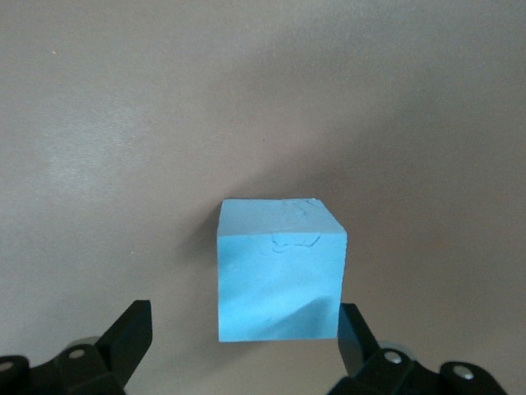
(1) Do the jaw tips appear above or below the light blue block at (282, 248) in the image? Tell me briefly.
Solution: The jaw tips appear below the light blue block at (282, 248) in the image.
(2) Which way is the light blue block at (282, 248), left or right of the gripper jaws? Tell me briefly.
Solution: To line up with the light blue block at (282, 248), the gripper must shift right.
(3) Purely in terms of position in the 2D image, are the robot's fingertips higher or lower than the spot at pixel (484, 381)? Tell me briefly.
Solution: The robot's fingertips are higher in the 2D image.
